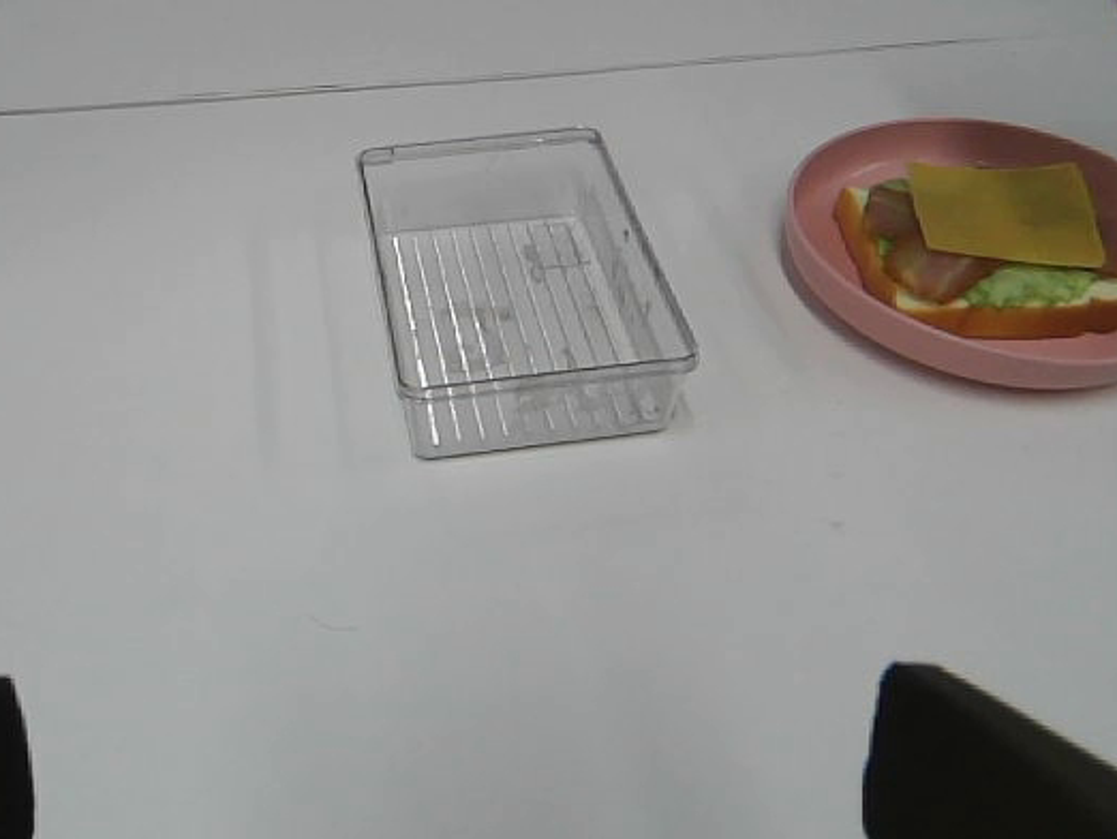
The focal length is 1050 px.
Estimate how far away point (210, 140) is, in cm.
65.5
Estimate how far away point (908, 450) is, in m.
0.48
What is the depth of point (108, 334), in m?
0.54
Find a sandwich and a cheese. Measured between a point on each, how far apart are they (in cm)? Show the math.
Sandwich: pixel (976, 251), depth ≈ 52.0 cm
Cheese: pixel (1030, 215), depth ≈ 54.0 cm
Difference in the image plane ≈ 4.3 cm
Depth difference = 54.0 - 52.0 = 2.0 cm
Distance = √(difference in the image plane² + depth difference²) = √(4.3² + 2.0²) = 4.7 cm
